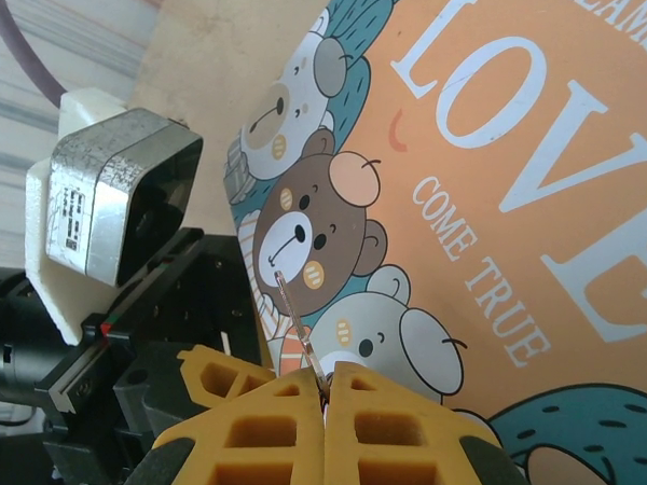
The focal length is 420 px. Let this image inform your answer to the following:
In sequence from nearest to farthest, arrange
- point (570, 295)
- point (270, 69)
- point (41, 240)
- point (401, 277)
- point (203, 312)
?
point (570, 295) < point (401, 277) < point (41, 240) < point (203, 312) < point (270, 69)

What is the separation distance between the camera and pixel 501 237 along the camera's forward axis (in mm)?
80

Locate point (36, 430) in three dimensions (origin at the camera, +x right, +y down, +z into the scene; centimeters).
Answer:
(-30.5, 20.0, 44.9)

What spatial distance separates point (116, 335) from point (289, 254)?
5.9 cm

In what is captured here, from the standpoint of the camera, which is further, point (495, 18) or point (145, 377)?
point (145, 377)

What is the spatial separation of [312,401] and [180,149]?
82 mm

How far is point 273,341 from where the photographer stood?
0.13 m

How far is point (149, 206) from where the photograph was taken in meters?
0.12

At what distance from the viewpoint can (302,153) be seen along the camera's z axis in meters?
0.14

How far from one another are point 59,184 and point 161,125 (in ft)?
0.10

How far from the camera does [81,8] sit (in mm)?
555

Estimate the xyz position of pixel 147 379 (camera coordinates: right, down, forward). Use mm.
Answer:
(-50, 39, 119)

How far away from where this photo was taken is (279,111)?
0.495ft

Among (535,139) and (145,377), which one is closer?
(535,139)

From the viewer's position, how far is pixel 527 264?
0.248 ft

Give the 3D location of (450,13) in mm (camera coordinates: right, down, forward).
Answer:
(30, -54, 98)

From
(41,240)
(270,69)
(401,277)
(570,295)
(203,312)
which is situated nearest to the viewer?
(570,295)

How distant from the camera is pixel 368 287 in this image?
0.346 feet

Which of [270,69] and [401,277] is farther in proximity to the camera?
[270,69]

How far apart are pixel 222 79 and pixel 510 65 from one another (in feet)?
1.06

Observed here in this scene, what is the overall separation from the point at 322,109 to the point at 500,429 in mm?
100

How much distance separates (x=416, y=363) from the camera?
9.0 centimetres

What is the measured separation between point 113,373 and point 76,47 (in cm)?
60.0
